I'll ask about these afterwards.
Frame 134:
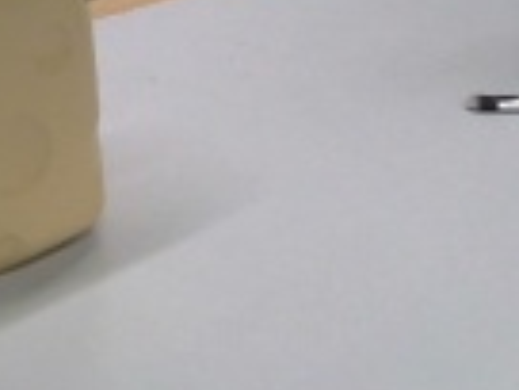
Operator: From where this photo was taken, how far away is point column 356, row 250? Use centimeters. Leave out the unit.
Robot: 29.5
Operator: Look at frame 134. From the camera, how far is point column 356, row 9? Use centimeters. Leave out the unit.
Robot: 51.6
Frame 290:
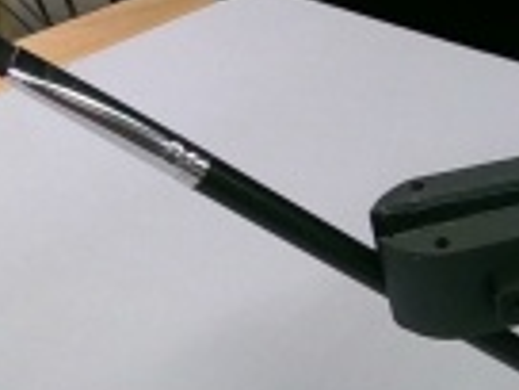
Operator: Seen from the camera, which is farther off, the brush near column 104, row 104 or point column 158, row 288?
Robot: point column 158, row 288
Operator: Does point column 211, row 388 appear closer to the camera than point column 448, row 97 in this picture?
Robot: yes
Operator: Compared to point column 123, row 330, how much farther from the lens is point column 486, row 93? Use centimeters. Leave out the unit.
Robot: 17.3
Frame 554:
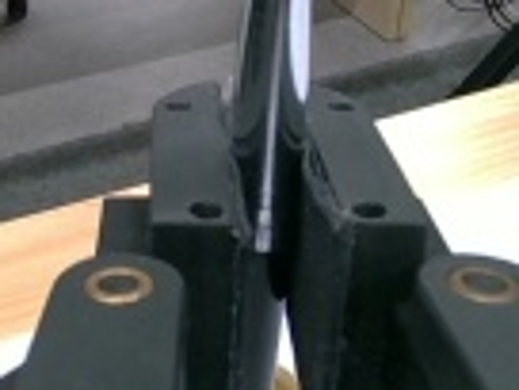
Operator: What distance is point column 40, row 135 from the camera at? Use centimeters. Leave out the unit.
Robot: 148.5
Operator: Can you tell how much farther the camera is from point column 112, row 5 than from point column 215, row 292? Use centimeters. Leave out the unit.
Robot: 180.0
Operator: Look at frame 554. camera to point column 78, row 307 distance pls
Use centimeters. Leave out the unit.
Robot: 6.9
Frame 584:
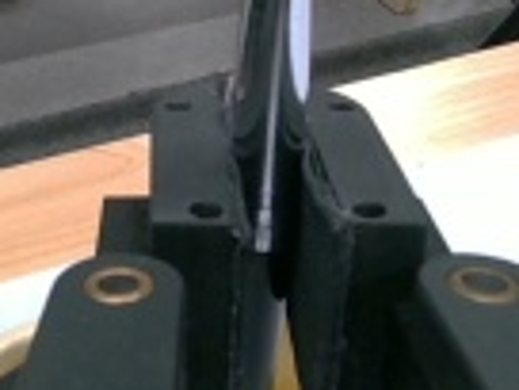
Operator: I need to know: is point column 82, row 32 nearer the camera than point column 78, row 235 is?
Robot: no
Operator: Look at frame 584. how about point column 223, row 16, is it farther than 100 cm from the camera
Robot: yes
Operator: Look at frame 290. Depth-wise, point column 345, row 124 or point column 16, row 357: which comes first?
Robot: point column 16, row 357
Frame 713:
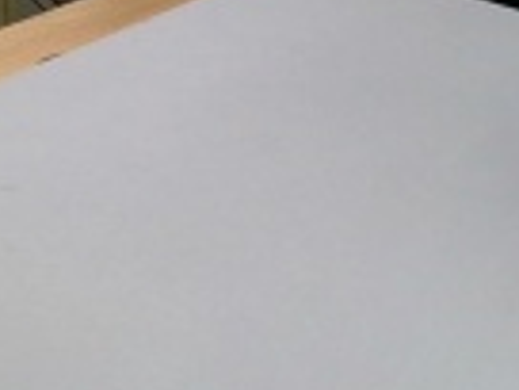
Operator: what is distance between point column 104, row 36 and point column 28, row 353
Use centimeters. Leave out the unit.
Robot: 31.7
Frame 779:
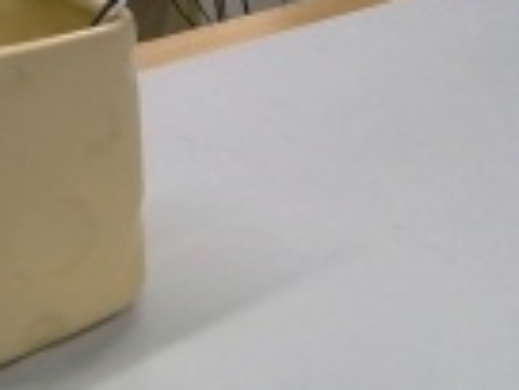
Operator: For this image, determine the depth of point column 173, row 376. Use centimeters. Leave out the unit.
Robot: 27.5
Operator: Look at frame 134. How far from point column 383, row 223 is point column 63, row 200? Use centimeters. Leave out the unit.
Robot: 11.6
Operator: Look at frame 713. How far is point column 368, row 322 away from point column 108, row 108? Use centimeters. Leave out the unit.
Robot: 19.8
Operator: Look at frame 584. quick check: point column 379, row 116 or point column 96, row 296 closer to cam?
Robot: point column 96, row 296
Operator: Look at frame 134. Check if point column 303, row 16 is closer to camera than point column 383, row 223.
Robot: no
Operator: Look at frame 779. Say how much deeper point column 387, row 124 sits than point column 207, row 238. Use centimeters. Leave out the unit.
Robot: 10.4
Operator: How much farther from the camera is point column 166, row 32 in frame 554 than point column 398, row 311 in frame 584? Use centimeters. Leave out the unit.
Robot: 171.4
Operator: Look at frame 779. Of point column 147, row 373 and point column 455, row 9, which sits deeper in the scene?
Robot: point column 455, row 9
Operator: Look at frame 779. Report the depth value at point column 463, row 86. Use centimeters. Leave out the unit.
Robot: 49.8
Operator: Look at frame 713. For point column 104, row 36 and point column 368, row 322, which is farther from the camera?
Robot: point column 104, row 36
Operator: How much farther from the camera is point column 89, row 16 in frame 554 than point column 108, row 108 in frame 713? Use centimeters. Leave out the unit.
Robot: 139.4
